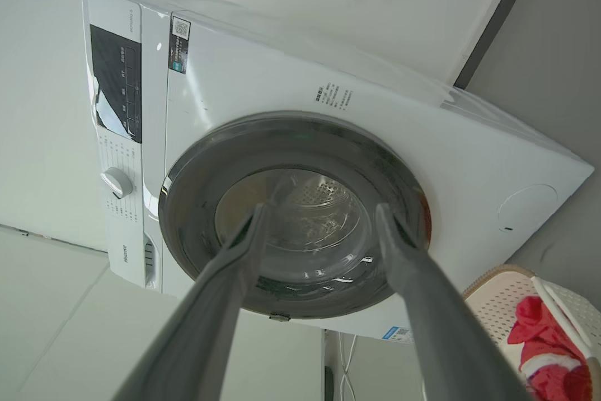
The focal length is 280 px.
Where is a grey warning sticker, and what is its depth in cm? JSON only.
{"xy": [179, 24], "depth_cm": 34.6}
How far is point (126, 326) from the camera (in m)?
1.078
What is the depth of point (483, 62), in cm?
88.8
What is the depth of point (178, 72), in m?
0.379
